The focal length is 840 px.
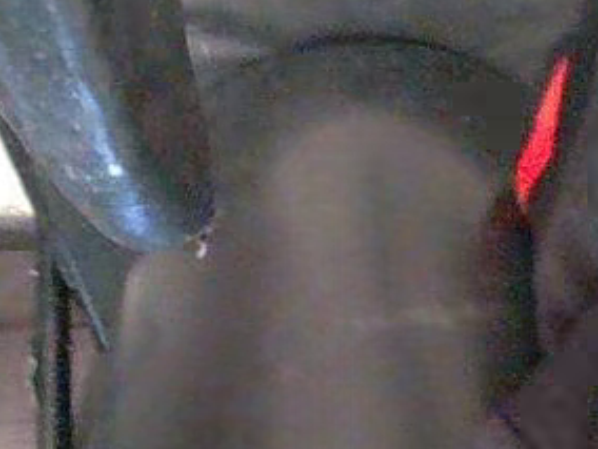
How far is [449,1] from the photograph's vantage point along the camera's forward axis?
386 millimetres

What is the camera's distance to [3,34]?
0.065 m

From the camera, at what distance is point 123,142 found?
0.250ft

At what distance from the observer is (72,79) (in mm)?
68

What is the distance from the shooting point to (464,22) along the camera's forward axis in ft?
1.286

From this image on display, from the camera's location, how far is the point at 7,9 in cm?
6.3

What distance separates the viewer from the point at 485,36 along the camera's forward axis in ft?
1.301

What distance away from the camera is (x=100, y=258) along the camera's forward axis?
0.494 metres

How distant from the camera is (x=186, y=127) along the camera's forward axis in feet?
0.308
